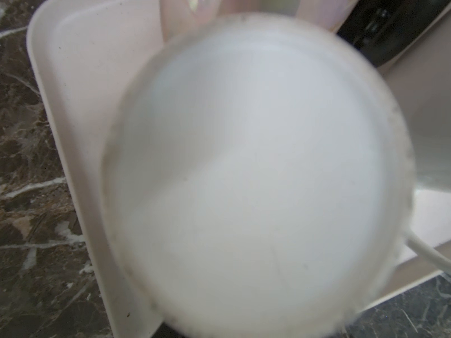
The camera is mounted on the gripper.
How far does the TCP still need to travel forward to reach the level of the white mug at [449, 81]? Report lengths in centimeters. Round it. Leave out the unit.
2
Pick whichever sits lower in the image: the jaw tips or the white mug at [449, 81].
the jaw tips
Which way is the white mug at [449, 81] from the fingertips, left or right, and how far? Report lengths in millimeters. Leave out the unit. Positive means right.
83
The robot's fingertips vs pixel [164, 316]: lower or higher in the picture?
higher
